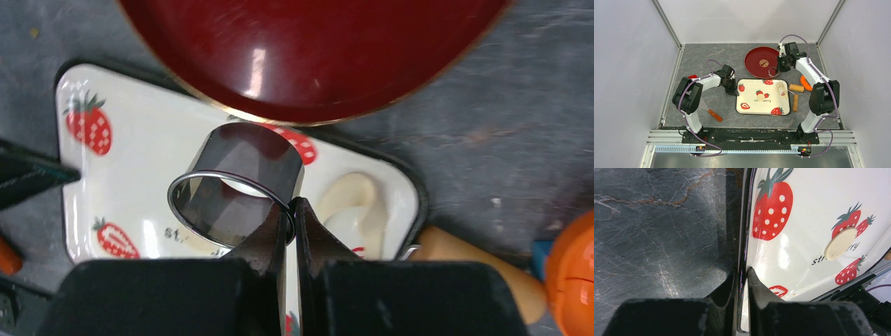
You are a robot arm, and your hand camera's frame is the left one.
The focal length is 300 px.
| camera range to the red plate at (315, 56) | 0.23 metres |
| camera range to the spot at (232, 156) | 0.13 metres |
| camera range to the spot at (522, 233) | 0.24 metres |
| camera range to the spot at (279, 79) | 0.24 metres |
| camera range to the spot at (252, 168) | 0.12 metres |
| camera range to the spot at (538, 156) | 0.22 metres |
